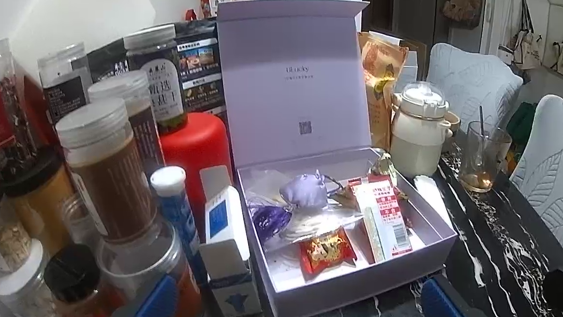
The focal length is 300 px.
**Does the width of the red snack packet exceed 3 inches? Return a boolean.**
False

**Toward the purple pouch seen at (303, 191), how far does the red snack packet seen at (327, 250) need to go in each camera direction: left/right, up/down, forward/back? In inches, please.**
Left 1.1 inches / up 2.7 inches / forward 1.5 inches.

